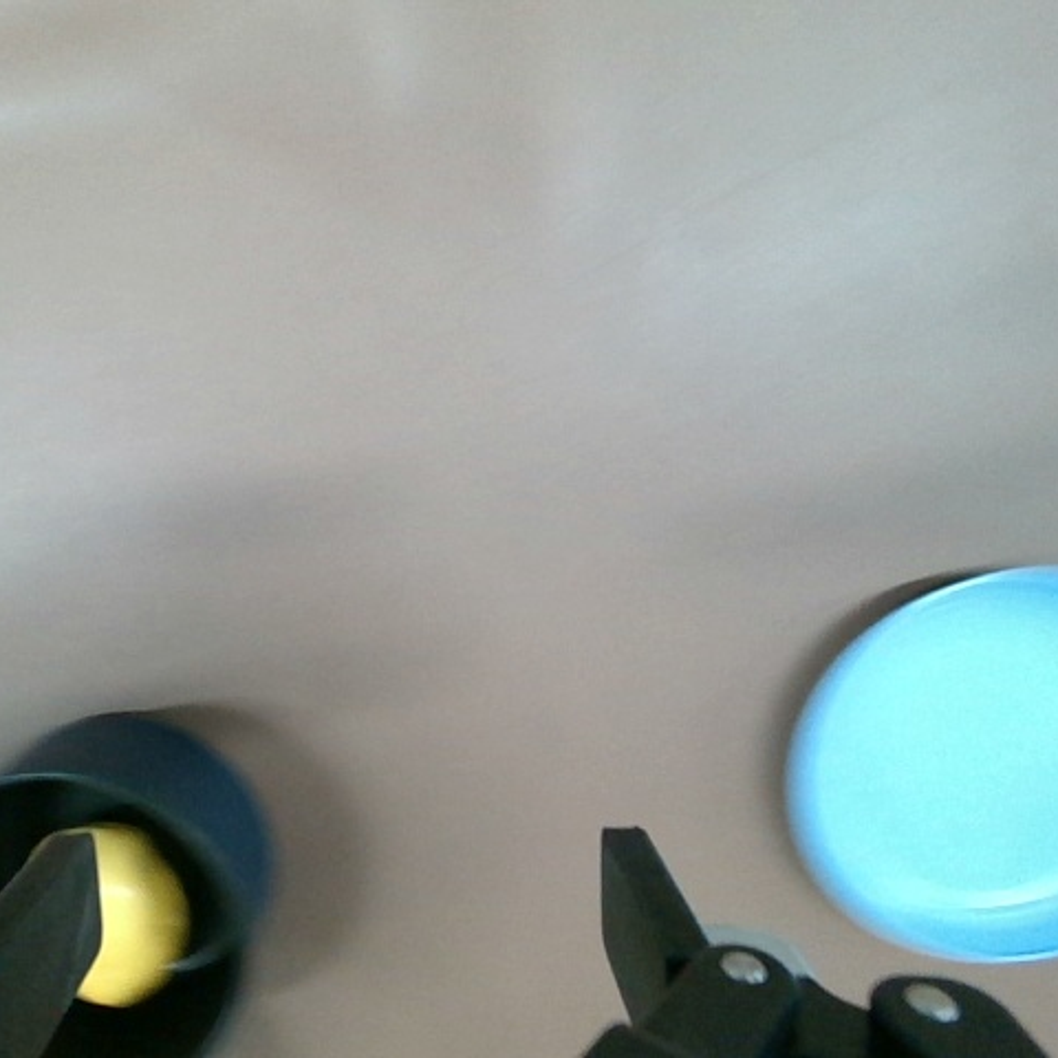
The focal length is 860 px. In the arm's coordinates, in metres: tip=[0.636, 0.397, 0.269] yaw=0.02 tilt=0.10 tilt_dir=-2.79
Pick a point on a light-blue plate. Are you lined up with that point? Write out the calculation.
Light-blue plate: at (946, 759)
Going straight down, the gripper lands at: (431, 572)
Gap right in the picture ≈ 0.252 m
Gap up in the picture ≈ -0.093 m
Picture right, in the arm's axes = (cos(yaw), sin(yaw)) = (cos(0.02), sin(0.02)) = (1.000, 0.020)
Picture up, in the arm's axes = (-sin(yaw), cos(yaw)) = (-0.020, 1.000)
Move = gap right * picture right + gap up * picture up = 0.252 * (1.000, 0.020) + (-0.093) * (-0.020, 1.000) = (0.254, -0.088) m
Goal = tip + move = (0.636, 0.397) + (0.254, -0.088) = (0.890, 0.309) m
Length of the move = sqrt(0.254^2 + (-0.088)^2) = 0.269 m
Lined up (within 0.02 m)? 0.269 >= 0.02, so no
